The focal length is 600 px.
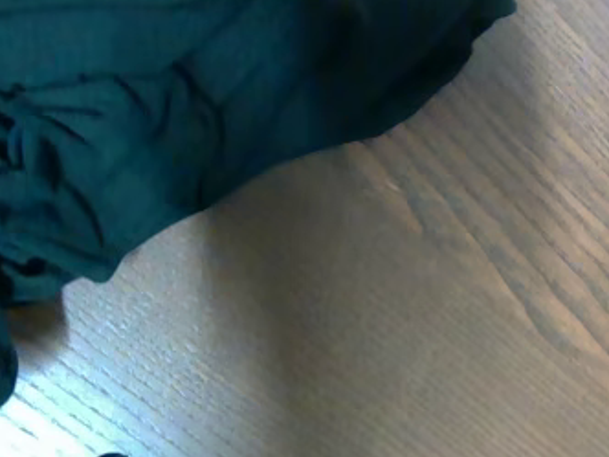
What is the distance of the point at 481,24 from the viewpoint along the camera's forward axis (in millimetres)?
271

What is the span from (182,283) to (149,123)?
69 millimetres

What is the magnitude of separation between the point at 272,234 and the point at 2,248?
0.323 feet

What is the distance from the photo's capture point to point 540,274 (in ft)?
0.924

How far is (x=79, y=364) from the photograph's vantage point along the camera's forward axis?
23.7 cm

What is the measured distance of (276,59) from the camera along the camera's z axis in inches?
8.18

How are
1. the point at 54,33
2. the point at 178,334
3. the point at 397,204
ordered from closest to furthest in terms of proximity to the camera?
the point at 54,33
the point at 178,334
the point at 397,204

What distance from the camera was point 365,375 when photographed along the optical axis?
25.9cm

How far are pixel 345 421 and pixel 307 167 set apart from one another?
11.1 cm

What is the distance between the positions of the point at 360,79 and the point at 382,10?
0.94 inches

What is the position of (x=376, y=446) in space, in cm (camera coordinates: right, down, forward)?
(3.2, 9.6, 25.7)

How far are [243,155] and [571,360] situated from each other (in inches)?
7.47

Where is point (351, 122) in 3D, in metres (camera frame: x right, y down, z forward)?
(0.021, -0.044, 0.253)

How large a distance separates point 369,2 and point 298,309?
4.87 inches

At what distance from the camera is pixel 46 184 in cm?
19.7

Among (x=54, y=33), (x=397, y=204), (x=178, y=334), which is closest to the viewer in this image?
(x=54, y=33)

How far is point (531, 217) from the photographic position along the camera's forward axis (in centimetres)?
28.3

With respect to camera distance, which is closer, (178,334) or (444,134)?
(178,334)

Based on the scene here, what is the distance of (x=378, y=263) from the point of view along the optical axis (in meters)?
0.265

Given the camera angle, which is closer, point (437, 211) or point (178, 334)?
point (178, 334)

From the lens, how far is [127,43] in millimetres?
200

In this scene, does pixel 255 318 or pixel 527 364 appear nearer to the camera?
pixel 255 318

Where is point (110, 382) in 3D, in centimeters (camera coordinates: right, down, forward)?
(-7.2, 5.9, 23.9)
